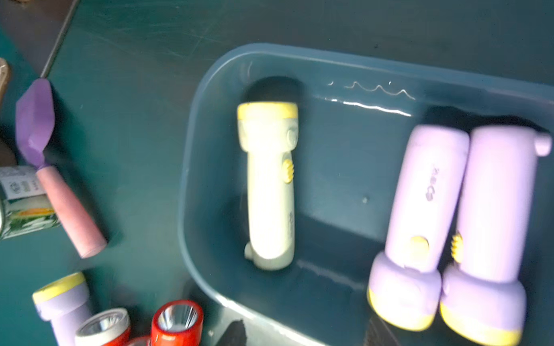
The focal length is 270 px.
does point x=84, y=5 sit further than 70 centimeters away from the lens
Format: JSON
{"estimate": false}
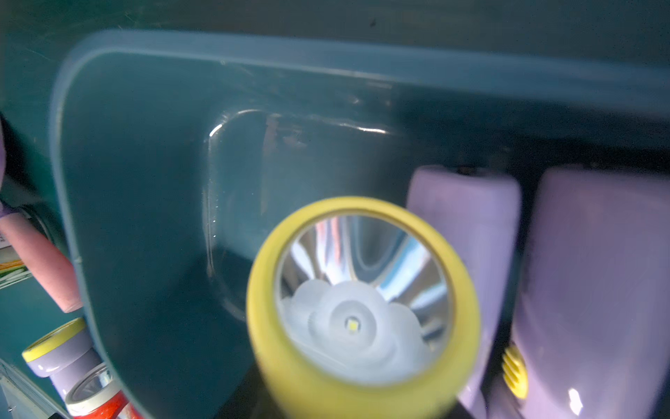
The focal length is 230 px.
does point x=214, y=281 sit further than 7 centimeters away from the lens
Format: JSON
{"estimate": true}
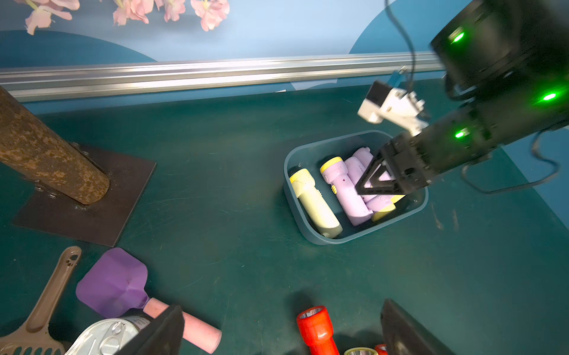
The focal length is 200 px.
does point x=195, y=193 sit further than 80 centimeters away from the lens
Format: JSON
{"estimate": false}
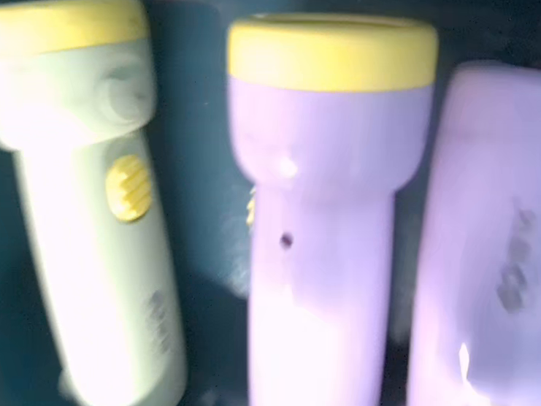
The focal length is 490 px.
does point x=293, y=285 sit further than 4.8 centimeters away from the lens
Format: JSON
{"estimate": true}
